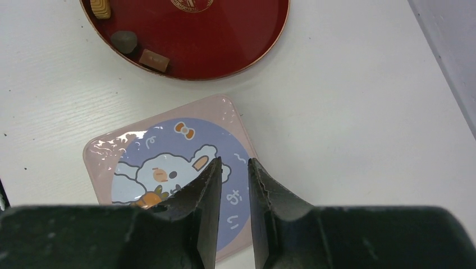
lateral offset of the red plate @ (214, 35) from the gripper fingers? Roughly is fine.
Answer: left by 33 mm
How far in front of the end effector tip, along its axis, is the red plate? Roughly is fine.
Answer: 268 mm
